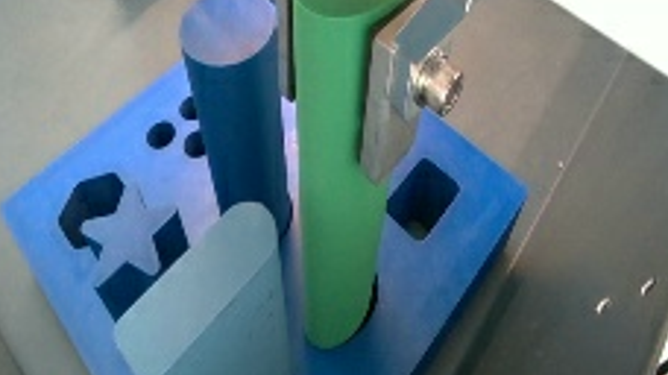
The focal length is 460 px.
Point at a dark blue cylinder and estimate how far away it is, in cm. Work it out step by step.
Location: (229, 36)
Endpoints: (201, 115), (280, 108)
Size in the image = √((280 − 201)² + (115 − 108)²) = 79 px
Actual size ≈ 3.5 cm
Distance from the camera = focal length × actual size / size in the image = 460 × 3.5 / 79 = 20.4 cm
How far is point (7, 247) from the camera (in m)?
0.32
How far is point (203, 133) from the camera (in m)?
0.21
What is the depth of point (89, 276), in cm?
25.4
